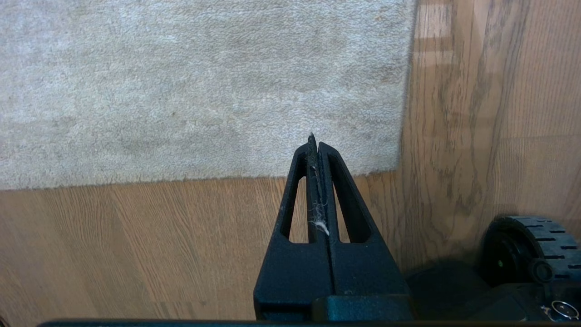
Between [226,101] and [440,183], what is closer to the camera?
[226,101]

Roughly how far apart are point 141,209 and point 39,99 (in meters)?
0.227

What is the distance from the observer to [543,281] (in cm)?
37.7

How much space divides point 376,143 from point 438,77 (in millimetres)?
126

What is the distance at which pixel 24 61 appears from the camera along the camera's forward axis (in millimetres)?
420

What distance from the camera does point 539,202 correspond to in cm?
48.9

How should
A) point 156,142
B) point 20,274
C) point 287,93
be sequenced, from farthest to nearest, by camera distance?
point 20,274
point 156,142
point 287,93

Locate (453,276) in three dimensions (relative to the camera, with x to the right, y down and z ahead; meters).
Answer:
(0.272, 0.181, 0.496)

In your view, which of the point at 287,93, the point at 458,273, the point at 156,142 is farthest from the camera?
the point at 458,273

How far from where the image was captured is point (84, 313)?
0.646 m

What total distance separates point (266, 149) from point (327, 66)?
0.149m

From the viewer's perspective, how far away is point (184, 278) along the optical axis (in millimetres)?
586

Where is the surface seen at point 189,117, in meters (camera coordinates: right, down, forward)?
(-0.155, -0.078, 0.442)

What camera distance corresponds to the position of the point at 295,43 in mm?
394

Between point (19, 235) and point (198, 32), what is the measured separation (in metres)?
0.538

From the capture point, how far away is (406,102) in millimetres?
432

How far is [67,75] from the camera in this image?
16.70 inches

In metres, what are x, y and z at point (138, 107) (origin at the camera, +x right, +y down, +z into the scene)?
(-0.231, -0.092, 0.440)

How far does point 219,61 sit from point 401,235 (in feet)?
1.367

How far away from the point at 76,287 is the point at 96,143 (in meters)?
0.355

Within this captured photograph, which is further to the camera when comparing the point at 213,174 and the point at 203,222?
the point at 203,222

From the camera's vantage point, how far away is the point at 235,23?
0.387 meters

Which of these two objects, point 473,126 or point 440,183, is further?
point 440,183
